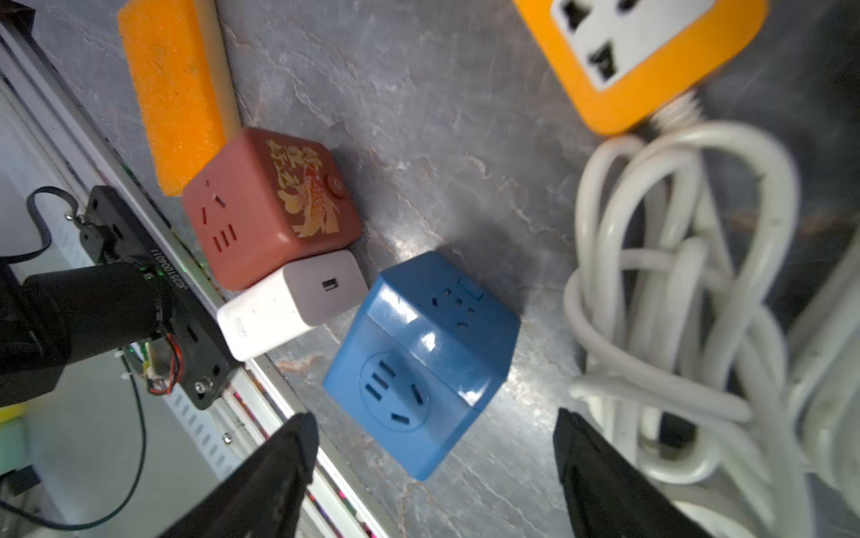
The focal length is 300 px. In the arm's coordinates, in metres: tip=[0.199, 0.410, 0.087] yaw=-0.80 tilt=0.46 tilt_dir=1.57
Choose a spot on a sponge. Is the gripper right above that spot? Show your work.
Sponge: pixel (168, 30)
Going straight down, the gripper lands at: (446, 408)
Offset right in the picture ~ -0.191 m
Offset up in the picture ~ 0.168 m
Picture right, in the arm's axes = (cos(yaw), sin(yaw)) = (cos(-0.80), sin(-0.80)) = (0.697, -0.717)
Picture up, in the arm's axes = (-sin(yaw), cos(yaw)) = (0.717, 0.697)
Move = offset right * picture right + offset up * picture up = -0.191 * (0.697, -0.717) + 0.168 * (0.717, 0.697) = (-0.013, 0.254) m
New position = tip + move = (0.199, 0.410) + (-0.013, 0.254) = (0.186, 0.664) m
Length of the move = sqrt((-0.013)**2 + 0.254**2) = 0.254 m
Lined up (within 0.02 m)? 0.254 >= 0.02, so no
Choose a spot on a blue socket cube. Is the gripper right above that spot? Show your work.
Blue socket cube: pixel (416, 374)
Going straight down, the gripper lands at: (446, 408)
Offset right in the picture ~ -0.011 m
Offset up in the picture ~ 0.010 m
Picture right, in the arm's axes = (cos(yaw), sin(yaw)) = (cos(-0.80), sin(-0.80)) = (0.697, -0.717)
Picture up, in the arm's axes = (-sin(yaw), cos(yaw)) = (0.717, 0.697)
Move = offset right * picture right + offset up * picture up = -0.011 * (0.697, -0.717) + 0.010 * (0.717, 0.697) = (0.000, 0.015) m
New position = tip + move = (0.199, 0.410) + (0.000, 0.015) = (0.199, 0.425) m
Length of the move = sqrt(0.000**2 + 0.015**2) = 0.015 m
Lined up (within 0.02 m)? 0.015 < 0.02, so yes
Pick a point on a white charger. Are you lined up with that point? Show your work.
White charger: pixel (318, 286)
Going straight down, the gripper lands at: (446, 408)
Offset right in the picture ~ -0.075 m
Offset up in the picture ~ 0.031 m
Picture right, in the arm's axes = (cos(yaw), sin(yaw)) = (cos(-0.80), sin(-0.80)) = (0.697, -0.717)
Picture up, in the arm's axes = (-sin(yaw), cos(yaw)) = (0.717, 0.697)
Move = offset right * picture right + offset up * picture up = -0.075 * (0.697, -0.717) + 0.031 * (0.717, 0.697) = (-0.030, 0.075) m
New position = tip + move = (0.199, 0.410) + (-0.030, 0.075) = (0.169, 0.485) m
Length of the move = sqrt((-0.030)**2 + 0.075**2) = 0.081 m
Lined up (within 0.02 m)? 0.081 >= 0.02, so no
